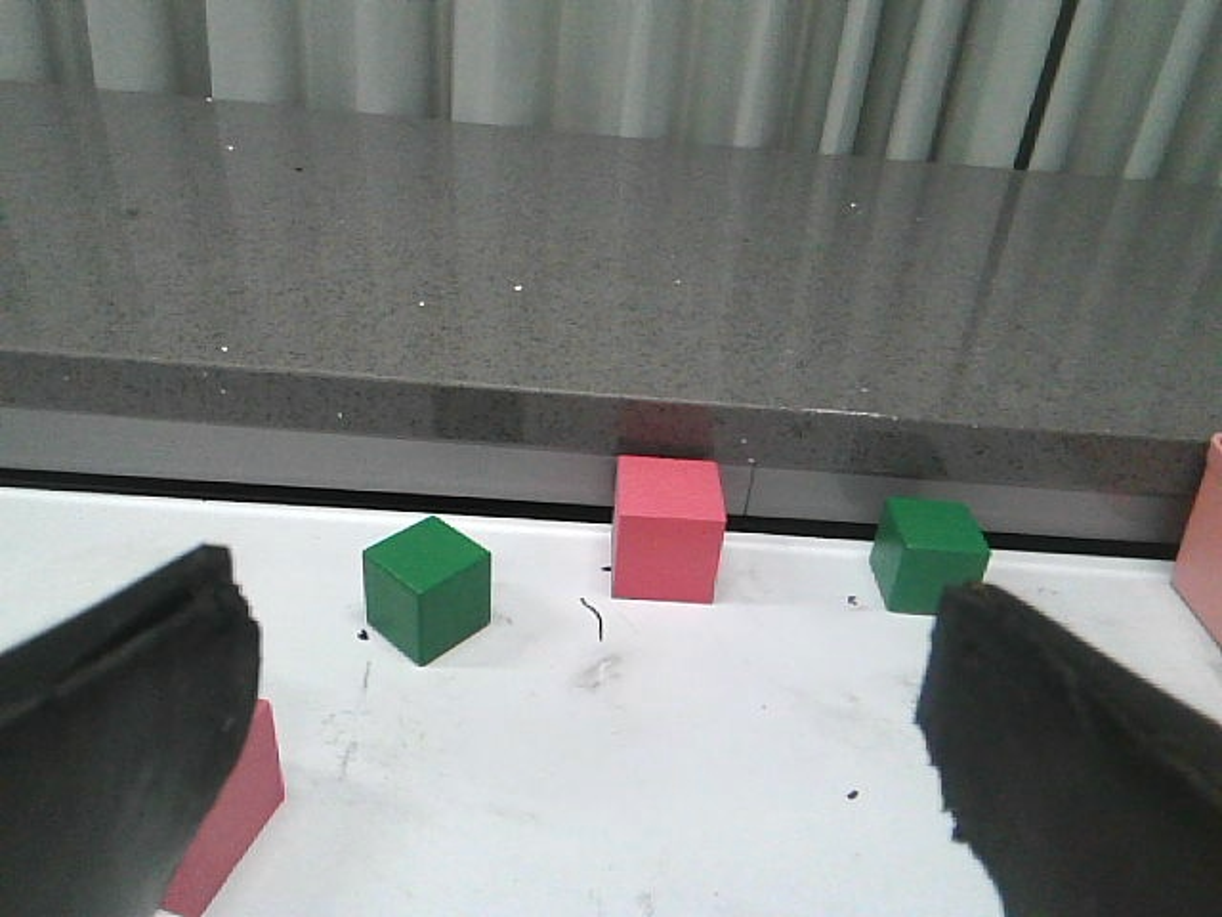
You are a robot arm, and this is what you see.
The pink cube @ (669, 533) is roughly 5.9 centimeters across.
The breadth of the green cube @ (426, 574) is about 7.2 centimeters.
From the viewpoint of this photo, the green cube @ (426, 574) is 46.8 centimeters away.
